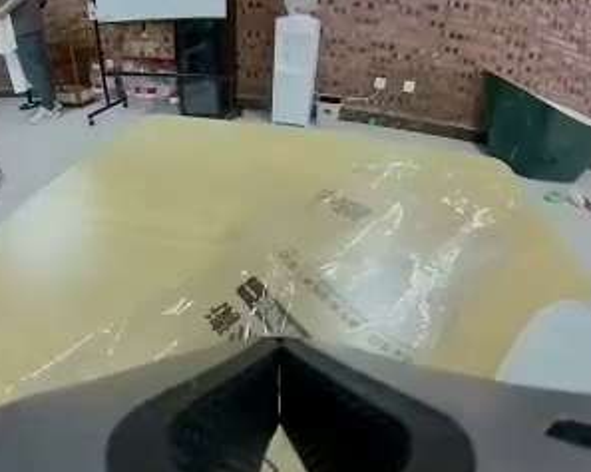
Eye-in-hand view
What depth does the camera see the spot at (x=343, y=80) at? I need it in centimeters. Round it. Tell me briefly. The estimated depth of the spot at (x=343, y=80) from the camera is 232 centimeters.
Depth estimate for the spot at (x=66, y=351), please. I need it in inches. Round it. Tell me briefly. In camera coordinates, the spot at (x=66, y=351) has a depth of 6 inches.
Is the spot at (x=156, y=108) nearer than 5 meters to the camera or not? Yep.
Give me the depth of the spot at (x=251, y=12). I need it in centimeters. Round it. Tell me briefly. Along the camera's viewing axis, the spot at (x=251, y=12) is 202 centimeters out.
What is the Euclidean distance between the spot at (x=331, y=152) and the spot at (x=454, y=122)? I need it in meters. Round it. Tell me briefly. The spot at (x=331, y=152) and the spot at (x=454, y=122) sit about 2.60 meters from each other.
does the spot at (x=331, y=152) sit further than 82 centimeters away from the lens Nope.
